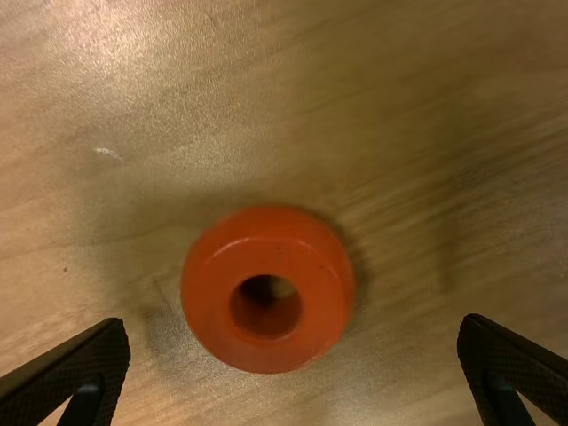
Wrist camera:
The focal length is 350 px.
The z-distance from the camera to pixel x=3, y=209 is 0.09 m.
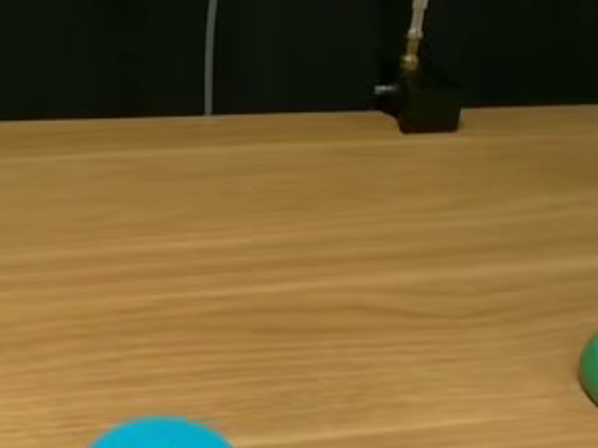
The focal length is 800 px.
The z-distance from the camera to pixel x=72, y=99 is 0.68 m.
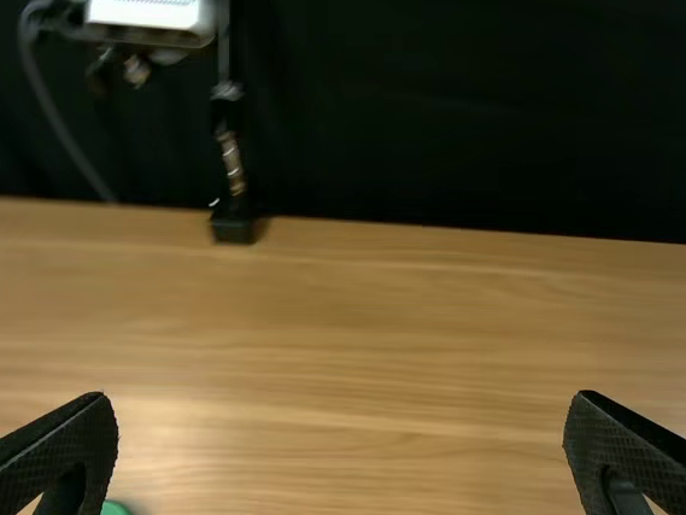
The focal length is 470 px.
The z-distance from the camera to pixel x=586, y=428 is 0.09 m.
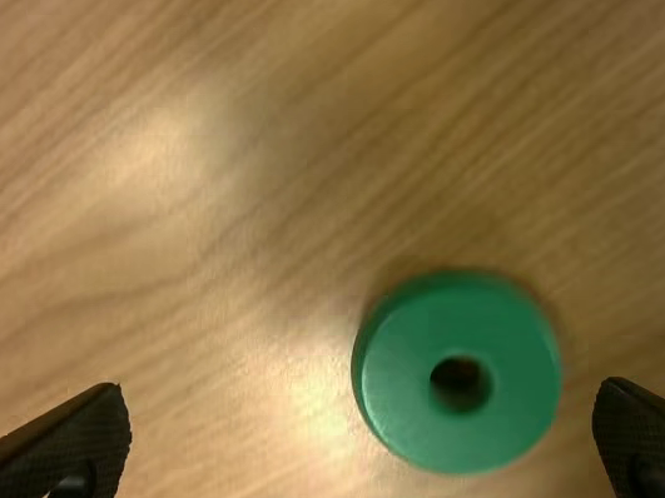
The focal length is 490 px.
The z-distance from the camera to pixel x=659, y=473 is 0.06 m.
